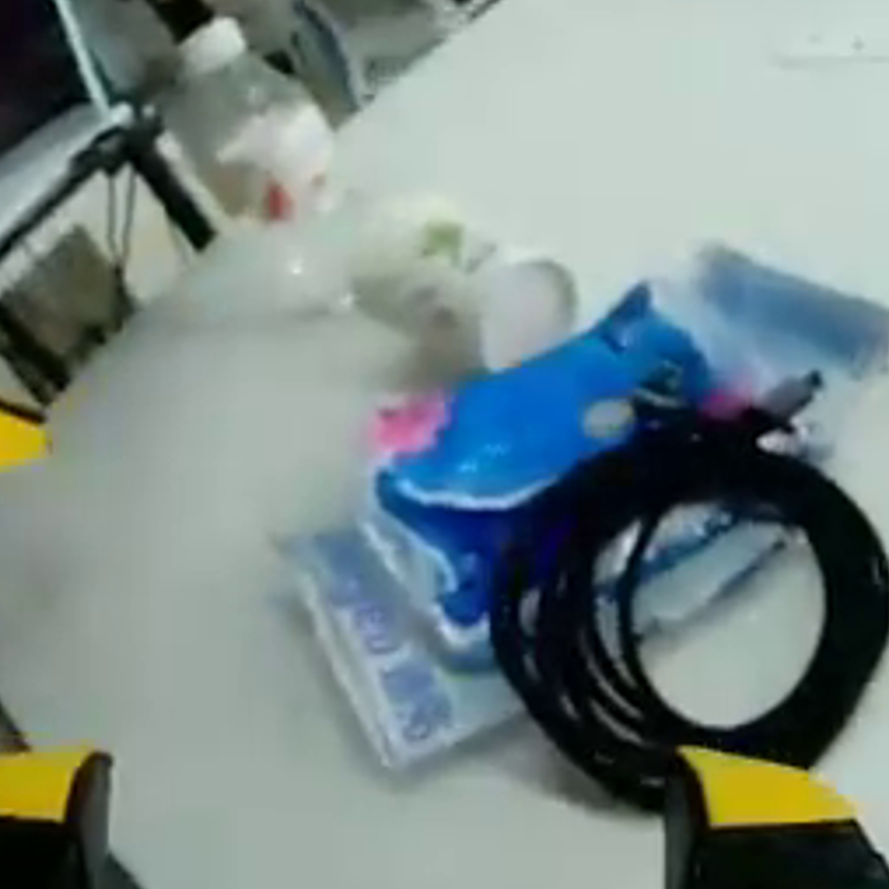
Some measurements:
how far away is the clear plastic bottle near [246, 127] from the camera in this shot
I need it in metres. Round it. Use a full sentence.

In this image, the depth of the clear plastic bottle near [246, 127] is roughly 0.36m.

